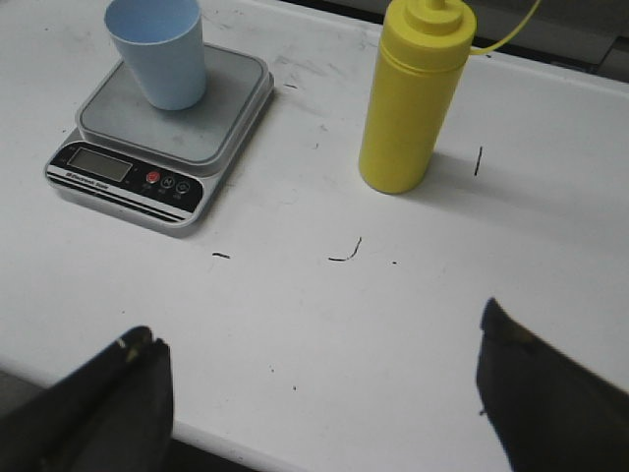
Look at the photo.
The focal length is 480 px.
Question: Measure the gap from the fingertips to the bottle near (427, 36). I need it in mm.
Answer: roughly 262 millimetres

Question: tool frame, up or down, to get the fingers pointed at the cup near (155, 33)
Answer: It's up in the gripper's frame.

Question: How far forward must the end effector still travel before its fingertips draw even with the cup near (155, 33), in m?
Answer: Around 0.355 metres forward.

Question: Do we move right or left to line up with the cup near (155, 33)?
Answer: Looks like left.

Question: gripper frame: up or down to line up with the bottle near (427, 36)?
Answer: The gripper should go up.

